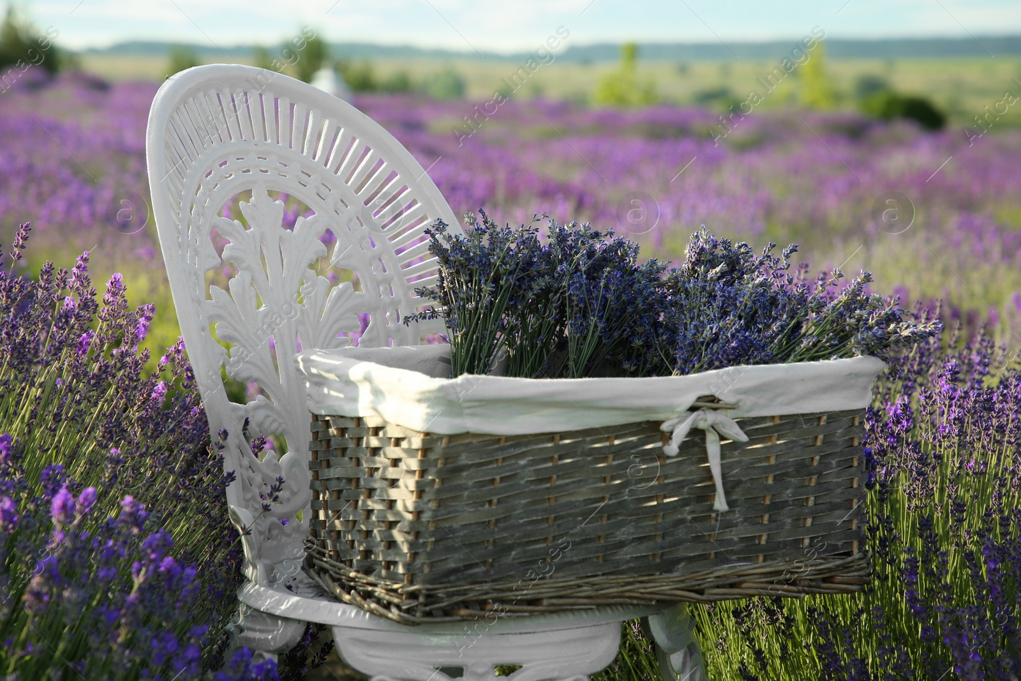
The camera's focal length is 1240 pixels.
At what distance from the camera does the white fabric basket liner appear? 99.3cm.
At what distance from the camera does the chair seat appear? 107.3cm.
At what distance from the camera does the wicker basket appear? 103.8cm.
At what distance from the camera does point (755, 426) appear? 107.0cm.
